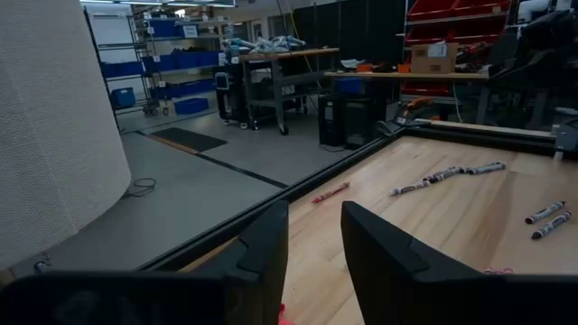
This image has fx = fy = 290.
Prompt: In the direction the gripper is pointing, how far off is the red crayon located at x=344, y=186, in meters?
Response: 0.377 meters.

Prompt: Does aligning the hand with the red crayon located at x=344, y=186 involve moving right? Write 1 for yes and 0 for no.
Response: 1

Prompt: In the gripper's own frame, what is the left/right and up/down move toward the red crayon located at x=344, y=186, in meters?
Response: Right: 0.083 meters / down: 0.157 meters.

